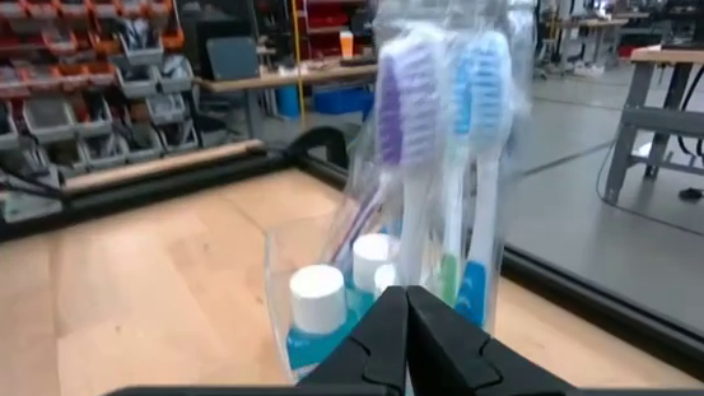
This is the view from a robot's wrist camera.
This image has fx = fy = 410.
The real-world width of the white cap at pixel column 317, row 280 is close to 2.1 cm.
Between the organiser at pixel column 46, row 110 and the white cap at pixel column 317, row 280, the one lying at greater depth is the organiser.
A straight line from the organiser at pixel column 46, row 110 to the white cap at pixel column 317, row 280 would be 203.7 cm long.
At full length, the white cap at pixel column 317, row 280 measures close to 3.1 cm.
